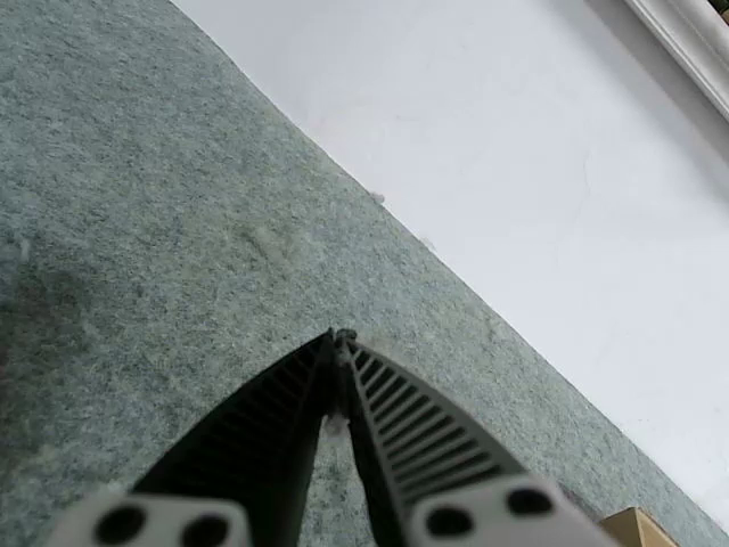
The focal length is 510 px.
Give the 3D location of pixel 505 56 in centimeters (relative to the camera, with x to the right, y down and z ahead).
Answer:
(10.5, -16.1, 38.4)

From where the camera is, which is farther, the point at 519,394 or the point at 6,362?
the point at 519,394

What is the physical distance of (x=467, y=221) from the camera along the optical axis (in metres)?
0.453

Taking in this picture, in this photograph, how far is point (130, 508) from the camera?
68 mm

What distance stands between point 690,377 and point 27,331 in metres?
0.515

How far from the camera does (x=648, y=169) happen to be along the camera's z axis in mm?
397

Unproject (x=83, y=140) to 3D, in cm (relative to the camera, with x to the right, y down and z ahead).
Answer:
(-14.7, -6.9, 26.9)

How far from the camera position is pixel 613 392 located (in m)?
0.500

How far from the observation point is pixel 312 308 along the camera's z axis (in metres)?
0.310

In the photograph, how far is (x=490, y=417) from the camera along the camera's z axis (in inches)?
14.51

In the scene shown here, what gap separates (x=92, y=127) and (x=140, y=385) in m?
0.155

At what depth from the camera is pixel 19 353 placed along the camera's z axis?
7.28 inches

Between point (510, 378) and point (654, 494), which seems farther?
point (654, 494)

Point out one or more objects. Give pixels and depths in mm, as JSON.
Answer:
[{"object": "white wall", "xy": [513, 171], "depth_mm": 422}]

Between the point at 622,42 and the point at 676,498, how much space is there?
1.410 ft

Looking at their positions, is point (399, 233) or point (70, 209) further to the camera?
point (399, 233)

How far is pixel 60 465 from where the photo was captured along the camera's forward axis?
0.565 feet

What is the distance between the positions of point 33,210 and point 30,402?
91 millimetres
